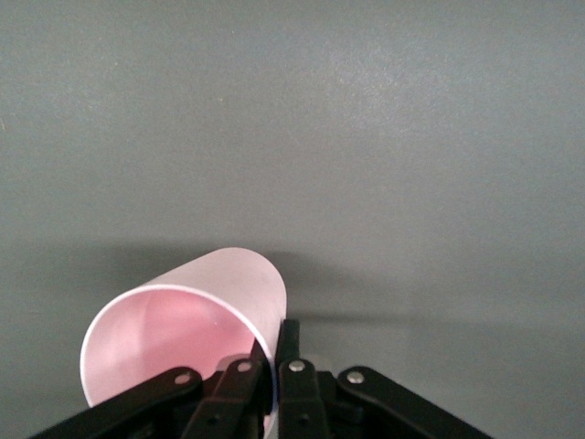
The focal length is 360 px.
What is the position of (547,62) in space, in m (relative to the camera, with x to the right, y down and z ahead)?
(0.157, -0.098, 0.218)

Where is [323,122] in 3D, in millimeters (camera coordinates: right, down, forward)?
(18, -61, 220)

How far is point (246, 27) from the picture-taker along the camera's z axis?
213 millimetres

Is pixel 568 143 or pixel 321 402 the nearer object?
pixel 321 402

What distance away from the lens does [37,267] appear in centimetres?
22.8

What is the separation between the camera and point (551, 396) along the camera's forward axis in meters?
0.244

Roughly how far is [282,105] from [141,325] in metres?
0.146

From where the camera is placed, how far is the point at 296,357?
5.10 inches

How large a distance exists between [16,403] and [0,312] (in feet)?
0.211

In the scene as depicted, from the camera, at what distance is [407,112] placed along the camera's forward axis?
0.220 meters

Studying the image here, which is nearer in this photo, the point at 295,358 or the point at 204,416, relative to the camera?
the point at 204,416

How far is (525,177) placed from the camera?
22.6 centimetres

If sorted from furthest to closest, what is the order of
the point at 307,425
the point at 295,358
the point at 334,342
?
1. the point at 334,342
2. the point at 295,358
3. the point at 307,425

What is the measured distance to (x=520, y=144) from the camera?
0.733ft

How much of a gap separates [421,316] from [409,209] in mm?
73

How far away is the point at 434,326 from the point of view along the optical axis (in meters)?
0.237

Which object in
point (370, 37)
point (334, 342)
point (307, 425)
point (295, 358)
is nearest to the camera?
point (307, 425)

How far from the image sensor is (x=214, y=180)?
0.223 m

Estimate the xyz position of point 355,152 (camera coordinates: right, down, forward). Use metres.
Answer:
(0.038, -0.043, 0.222)

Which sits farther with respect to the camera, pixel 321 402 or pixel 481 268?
pixel 481 268

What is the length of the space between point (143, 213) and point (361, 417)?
0.588 ft

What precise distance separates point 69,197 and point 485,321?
284 mm

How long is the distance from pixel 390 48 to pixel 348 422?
204 mm
